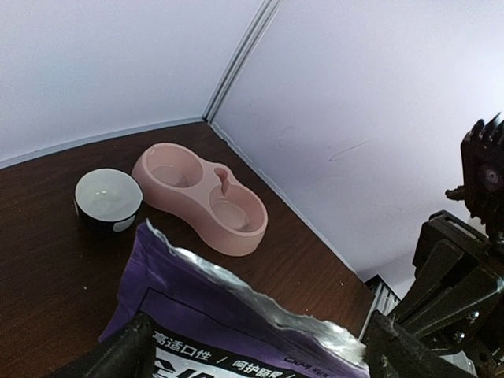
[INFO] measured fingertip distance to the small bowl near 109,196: 41.8 centimeters.
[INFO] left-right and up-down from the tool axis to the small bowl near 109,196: Left: 26.6 centimeters, down: 8.2 centimeters.
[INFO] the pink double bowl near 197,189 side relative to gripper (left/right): Left.
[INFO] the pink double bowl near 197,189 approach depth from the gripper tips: 39.6 centimeters.
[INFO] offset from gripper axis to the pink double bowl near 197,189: Left: 12.3 centimeters, down: 10.4 centimeters.
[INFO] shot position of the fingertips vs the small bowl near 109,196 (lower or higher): Lower.
